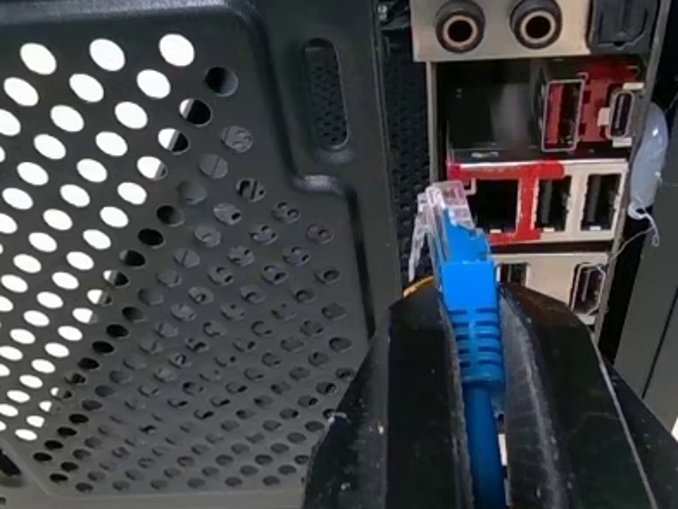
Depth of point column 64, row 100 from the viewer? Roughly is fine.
11 centimetres
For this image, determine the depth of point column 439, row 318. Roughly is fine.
8 centimetres
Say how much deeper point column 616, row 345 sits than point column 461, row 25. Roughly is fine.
4 centimetres
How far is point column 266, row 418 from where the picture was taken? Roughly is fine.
17 centimetres
